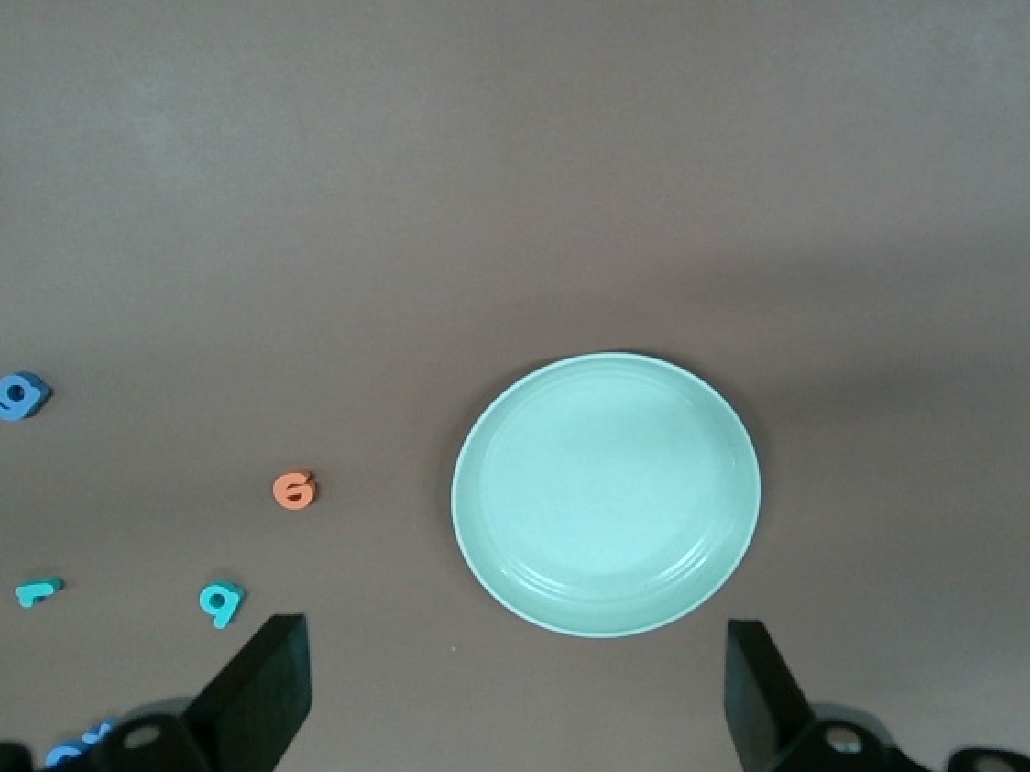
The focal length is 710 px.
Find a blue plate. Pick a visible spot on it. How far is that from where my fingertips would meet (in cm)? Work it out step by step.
Where the fingertips would meet: at (524, 635), depth ≈ 16.4 cm
Blue plate: at (609, 479), depth ≈ 47.2 cm
Forward = object depth − fingertip depth = 47.2 − 16.4 = 30.8 cm
Right of the fingertips ≈ 3.6 cm
Down from the fingertips ≈ 0.8 cm
Distance = √(forward² + right² + down²) = √(30.8² + 3.6² + 0.8²) = 31.0 cm
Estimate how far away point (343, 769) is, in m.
0.535
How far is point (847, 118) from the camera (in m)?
0.418
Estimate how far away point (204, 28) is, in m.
0.394
